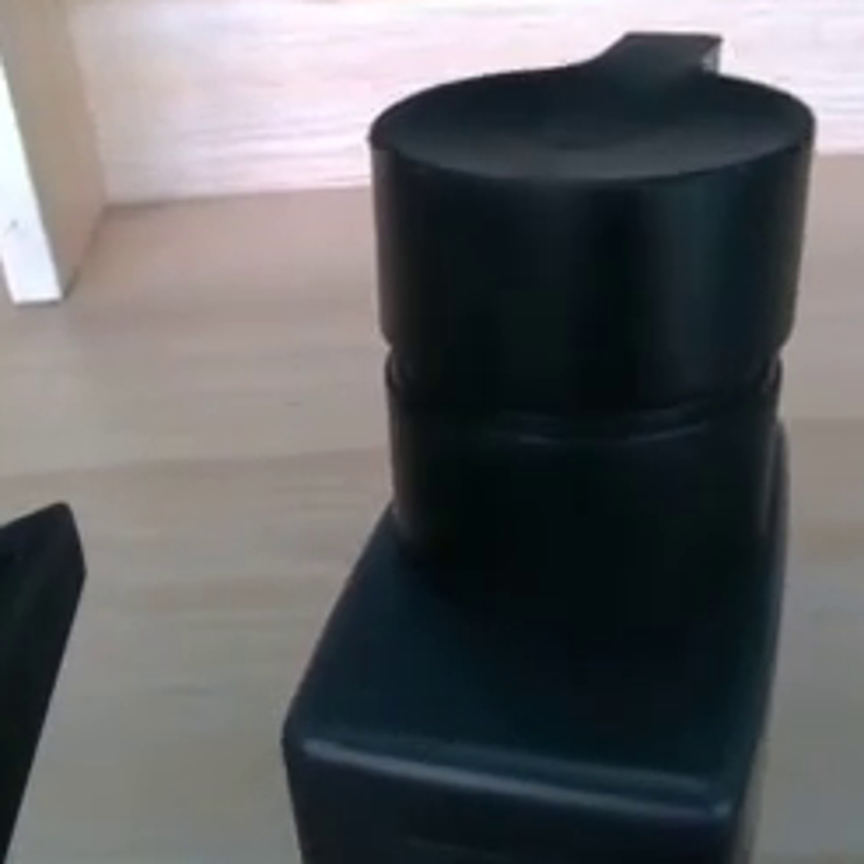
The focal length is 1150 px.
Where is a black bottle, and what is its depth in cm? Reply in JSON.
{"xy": [529, 708], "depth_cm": 8.4}
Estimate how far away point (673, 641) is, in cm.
8.9
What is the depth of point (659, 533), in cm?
8.8
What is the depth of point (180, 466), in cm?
29.3
